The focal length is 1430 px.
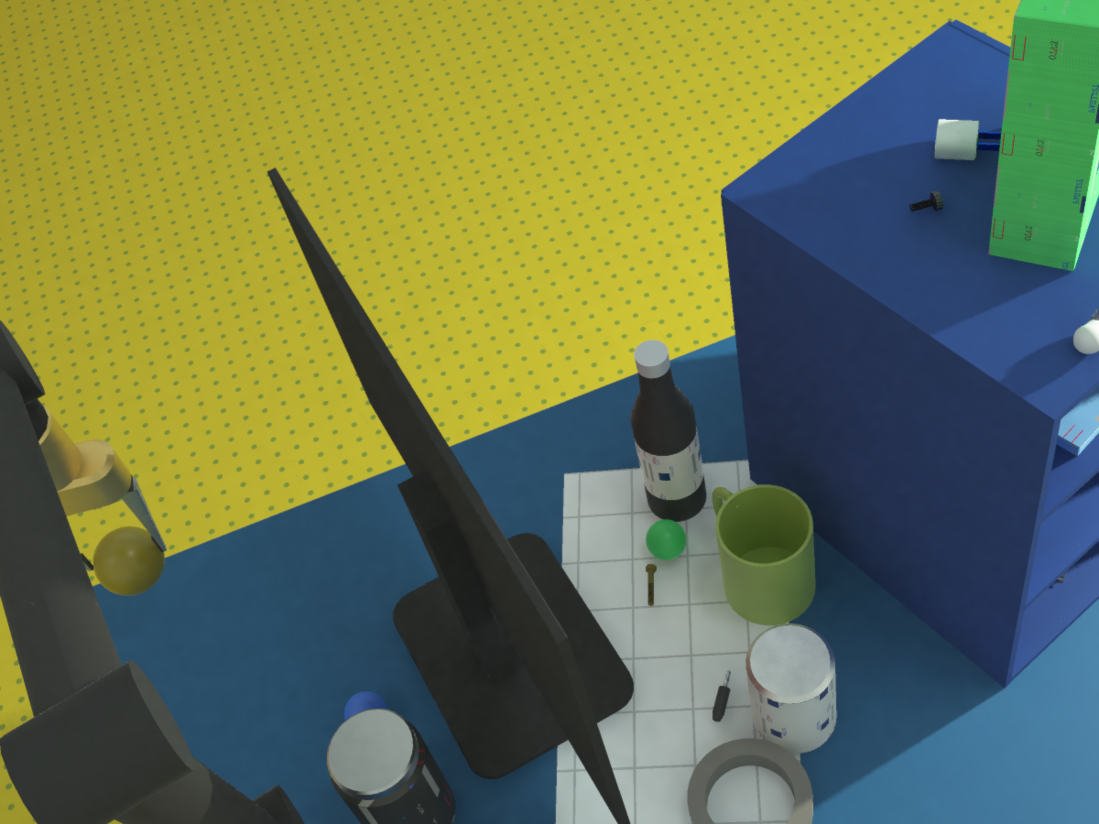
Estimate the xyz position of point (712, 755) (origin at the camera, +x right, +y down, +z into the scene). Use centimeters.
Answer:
(14.3, 30.0, 124.6)

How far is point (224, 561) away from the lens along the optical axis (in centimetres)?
148.8

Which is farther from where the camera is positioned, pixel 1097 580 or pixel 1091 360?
pixel 1097 580

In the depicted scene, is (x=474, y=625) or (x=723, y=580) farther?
(x=723, y=580)

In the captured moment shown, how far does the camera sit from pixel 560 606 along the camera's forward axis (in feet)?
4.517

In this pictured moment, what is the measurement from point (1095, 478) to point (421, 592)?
25.01 inches

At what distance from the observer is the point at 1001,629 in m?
1.197

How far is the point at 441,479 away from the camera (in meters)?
1.063

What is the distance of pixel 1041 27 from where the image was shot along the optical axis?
2.857ft

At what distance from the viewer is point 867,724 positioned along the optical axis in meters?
1.264

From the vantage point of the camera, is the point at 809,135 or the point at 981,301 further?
the point at 809,135

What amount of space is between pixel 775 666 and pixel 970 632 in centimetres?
18.9

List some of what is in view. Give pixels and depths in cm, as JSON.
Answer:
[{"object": "monitor", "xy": [479, 579], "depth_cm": 121.3}, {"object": "mug", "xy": [763, 539], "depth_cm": 137.4}]

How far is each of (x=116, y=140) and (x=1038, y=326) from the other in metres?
2.813

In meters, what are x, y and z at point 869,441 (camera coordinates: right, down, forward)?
(0.264, 0.025, 1.179)

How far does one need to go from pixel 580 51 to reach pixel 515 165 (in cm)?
38.1

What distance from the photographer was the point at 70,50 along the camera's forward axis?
3636 mm

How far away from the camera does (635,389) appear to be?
153.3 centimetres
